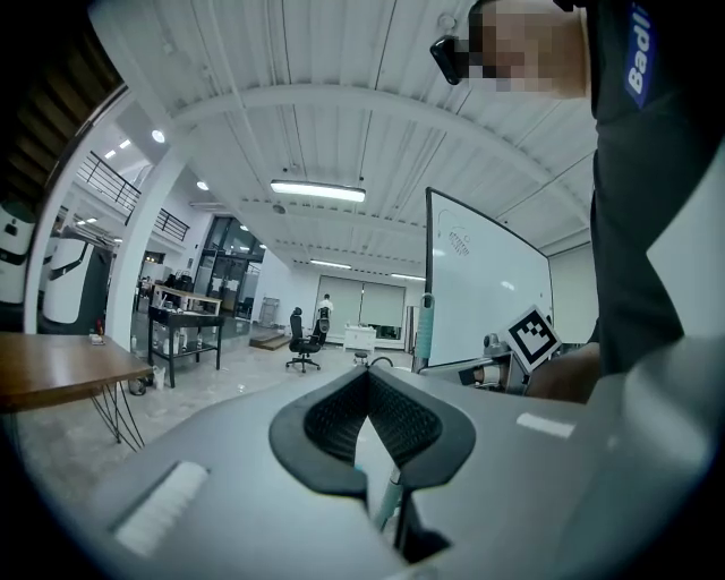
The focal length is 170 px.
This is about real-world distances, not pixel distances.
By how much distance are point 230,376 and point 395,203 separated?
355.2 centimetres

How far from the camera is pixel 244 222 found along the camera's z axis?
284.7 centimetres

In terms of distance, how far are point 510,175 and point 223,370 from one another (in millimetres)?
4692

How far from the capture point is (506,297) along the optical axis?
2.188 ft

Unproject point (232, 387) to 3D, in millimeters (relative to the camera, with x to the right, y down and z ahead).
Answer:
(-1693, 1336, 1663)

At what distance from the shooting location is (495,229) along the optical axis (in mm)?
720

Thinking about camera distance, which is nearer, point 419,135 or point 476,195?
point 419,135

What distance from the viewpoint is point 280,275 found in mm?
4792

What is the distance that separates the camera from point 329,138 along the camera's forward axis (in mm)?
1446

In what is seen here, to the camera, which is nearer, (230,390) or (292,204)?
(230,390)

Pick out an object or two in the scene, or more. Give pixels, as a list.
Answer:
- mop handle (390, 499)

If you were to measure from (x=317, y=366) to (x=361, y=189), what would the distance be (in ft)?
10.501

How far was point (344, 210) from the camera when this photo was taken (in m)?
2.746

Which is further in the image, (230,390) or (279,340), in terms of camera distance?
(279,340)

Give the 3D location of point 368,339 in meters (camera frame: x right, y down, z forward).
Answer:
(0.102, 1.659, 4.958)

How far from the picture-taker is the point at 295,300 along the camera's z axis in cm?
481.5

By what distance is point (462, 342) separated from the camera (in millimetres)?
551

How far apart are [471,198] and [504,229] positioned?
5.620 ft
